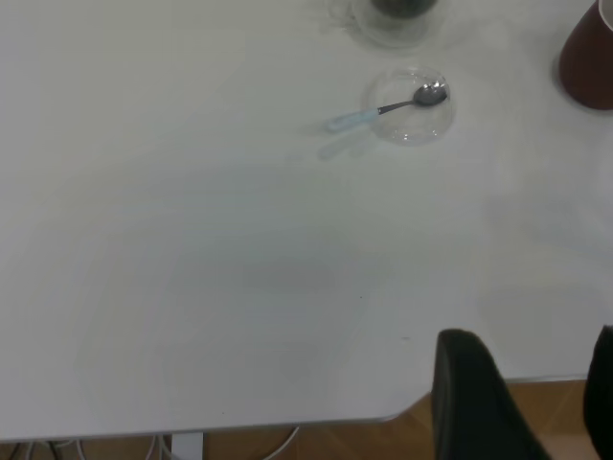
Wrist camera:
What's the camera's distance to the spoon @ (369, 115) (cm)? 55.6 centimeters.
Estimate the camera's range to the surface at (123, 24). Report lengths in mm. 598 millimeters.
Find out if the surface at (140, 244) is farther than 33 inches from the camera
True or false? False.
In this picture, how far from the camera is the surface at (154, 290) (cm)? 48.1 centimeters.
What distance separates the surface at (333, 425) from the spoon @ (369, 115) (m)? 0.282 meters.
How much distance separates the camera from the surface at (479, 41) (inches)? 23.6 inches.
